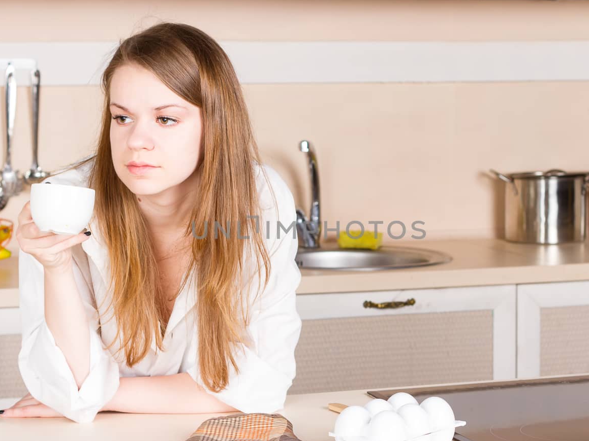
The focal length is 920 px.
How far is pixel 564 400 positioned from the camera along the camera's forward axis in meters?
1.28

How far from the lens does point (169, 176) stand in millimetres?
1335

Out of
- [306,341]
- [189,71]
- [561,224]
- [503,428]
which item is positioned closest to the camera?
[503,428]

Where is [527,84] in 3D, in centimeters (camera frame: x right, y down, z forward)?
(77, -45, 301)

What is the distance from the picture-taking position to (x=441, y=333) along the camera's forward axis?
2341 mm

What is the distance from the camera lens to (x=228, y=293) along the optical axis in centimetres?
140

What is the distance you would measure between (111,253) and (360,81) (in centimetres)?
158

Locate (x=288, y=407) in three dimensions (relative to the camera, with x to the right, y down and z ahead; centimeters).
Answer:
(-1, 27, 131)

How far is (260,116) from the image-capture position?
9.28 ft

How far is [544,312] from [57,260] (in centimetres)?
153

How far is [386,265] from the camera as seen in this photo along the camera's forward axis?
9.07 feet

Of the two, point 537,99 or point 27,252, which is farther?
point 537,99

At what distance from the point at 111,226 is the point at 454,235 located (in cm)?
172

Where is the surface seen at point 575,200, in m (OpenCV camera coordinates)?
(0.85, -0.06, 2.77)

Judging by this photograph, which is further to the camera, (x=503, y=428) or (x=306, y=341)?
(x=306, y=341)

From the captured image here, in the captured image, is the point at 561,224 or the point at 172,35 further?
the point at 561,224

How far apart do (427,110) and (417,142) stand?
0.35ft

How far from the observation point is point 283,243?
147 centimetres

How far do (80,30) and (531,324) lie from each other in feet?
5.04

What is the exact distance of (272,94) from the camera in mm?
2831

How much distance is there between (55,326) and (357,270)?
1148 millimetres

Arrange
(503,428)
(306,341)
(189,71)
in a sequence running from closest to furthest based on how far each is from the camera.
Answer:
1. (503,428)
2. (189,71)
3. (306,341)

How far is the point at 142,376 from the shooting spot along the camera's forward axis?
58.8 inches
